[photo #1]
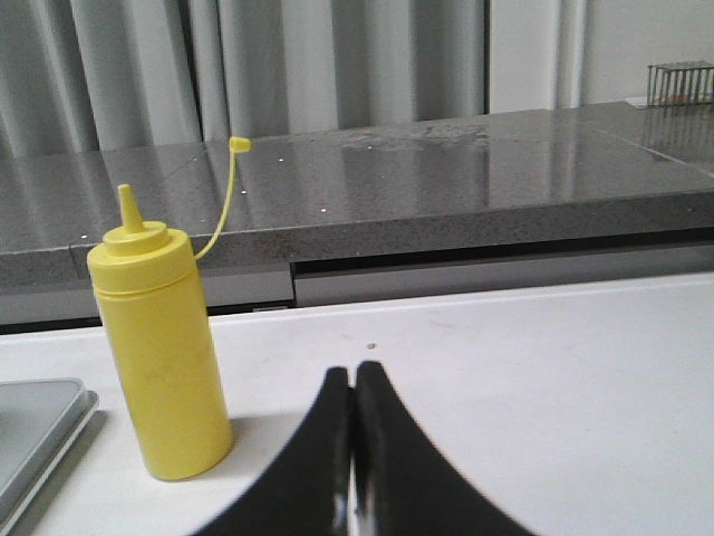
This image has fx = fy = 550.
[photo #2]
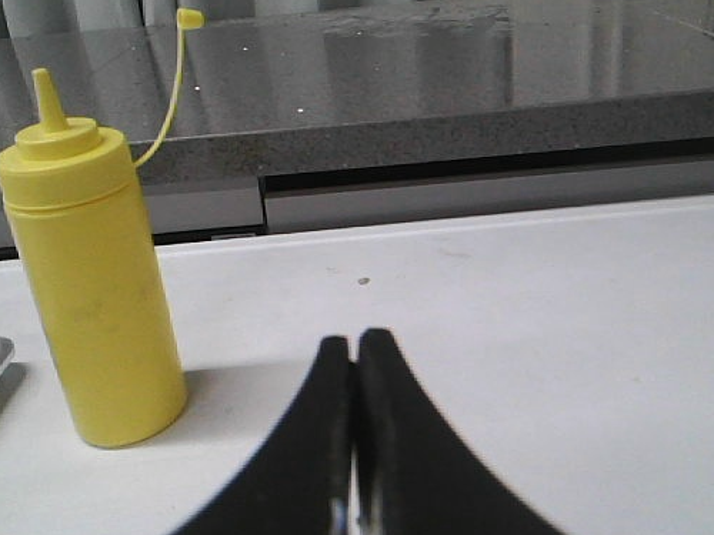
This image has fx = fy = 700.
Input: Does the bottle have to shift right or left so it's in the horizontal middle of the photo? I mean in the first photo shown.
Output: right
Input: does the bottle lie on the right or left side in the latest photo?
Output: left
